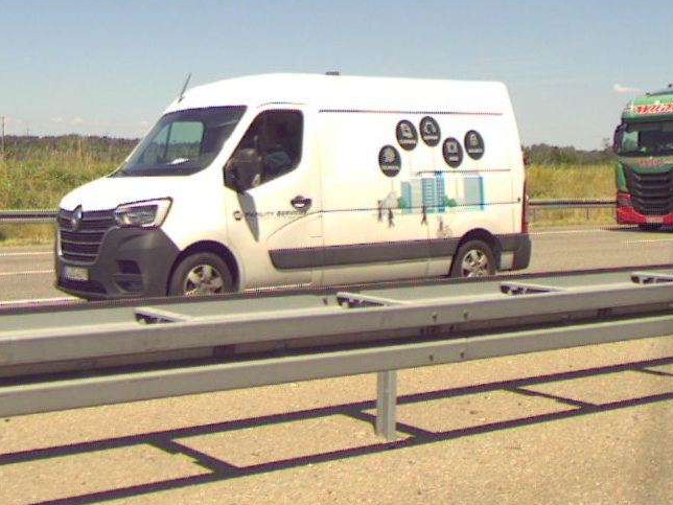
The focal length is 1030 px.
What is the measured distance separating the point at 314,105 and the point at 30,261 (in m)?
5.86

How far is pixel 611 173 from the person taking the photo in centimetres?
1382

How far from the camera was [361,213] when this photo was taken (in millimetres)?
10950

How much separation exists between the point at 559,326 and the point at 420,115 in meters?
6.12

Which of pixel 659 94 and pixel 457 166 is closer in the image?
pixel 457 166

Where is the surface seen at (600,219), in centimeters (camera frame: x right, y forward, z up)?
(317, 1356, 44)

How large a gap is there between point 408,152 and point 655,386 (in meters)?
5.13

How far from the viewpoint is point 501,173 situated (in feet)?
40.6

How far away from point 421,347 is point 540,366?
8.36ft

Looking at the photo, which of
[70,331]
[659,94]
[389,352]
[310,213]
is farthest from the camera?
[659,94]

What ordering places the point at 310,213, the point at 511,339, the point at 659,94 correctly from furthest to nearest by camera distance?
the point at 659,94, the point at 310,213, the point at 511,339

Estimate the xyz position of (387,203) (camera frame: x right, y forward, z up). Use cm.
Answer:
(50, 1119, 50)

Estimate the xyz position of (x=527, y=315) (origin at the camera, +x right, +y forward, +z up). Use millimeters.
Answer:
(1001, 5975, -309)

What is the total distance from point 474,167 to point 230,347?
309 inches

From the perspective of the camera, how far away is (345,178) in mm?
10877

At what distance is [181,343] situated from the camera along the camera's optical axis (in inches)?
173

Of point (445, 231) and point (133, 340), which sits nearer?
point (133, 340)

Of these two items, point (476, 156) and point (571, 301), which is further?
point (476, 156)

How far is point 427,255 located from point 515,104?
229cm

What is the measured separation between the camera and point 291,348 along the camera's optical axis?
4.81 metres

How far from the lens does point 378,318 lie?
5.15m

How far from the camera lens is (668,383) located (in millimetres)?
7202

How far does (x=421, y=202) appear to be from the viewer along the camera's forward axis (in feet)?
37.9
